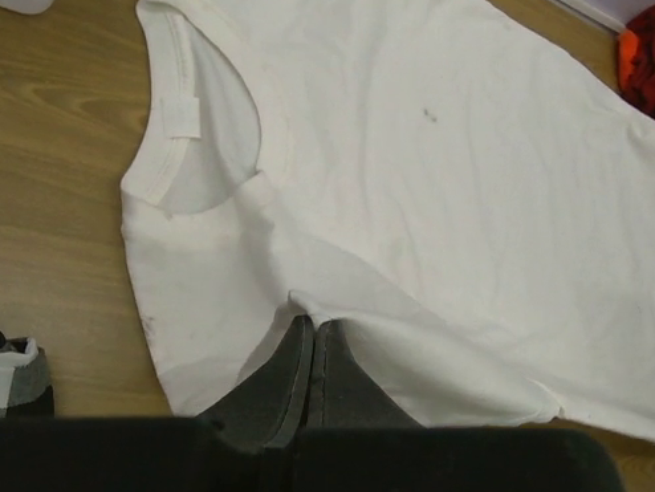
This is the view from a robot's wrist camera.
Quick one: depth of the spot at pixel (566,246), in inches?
20.5 inches or so.
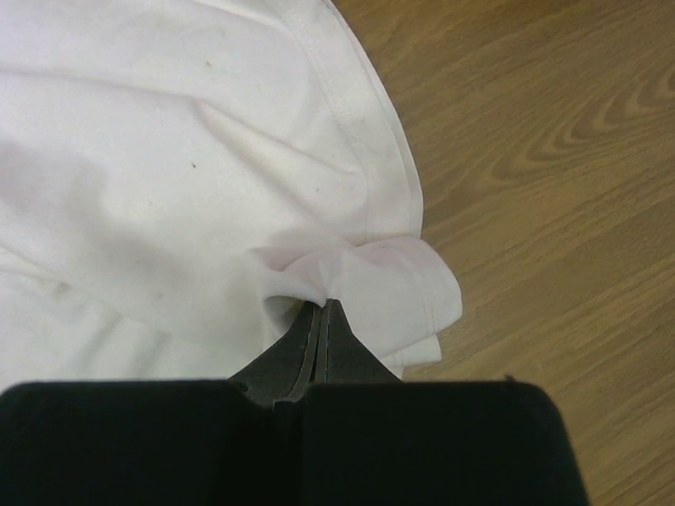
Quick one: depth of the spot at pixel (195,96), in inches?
7.3 inches or so.
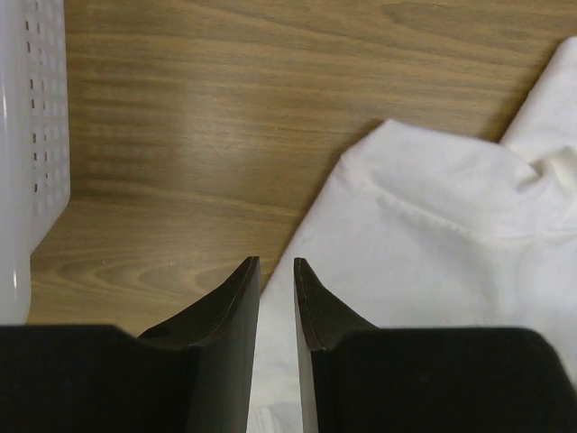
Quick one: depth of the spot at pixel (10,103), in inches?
3.9 inches or so.
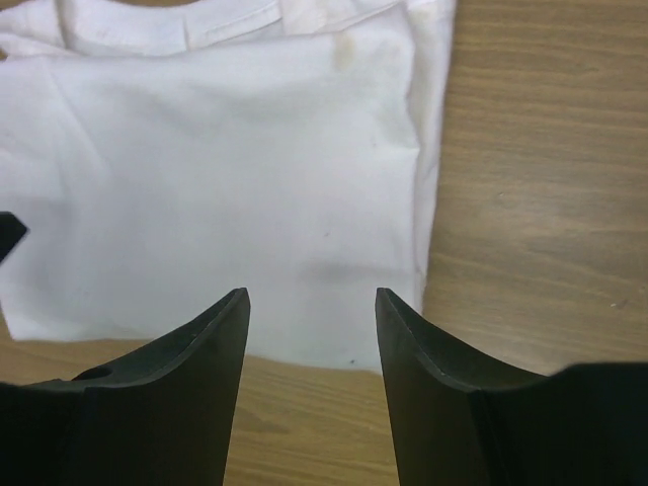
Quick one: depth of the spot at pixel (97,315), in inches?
9.8 inches or so.
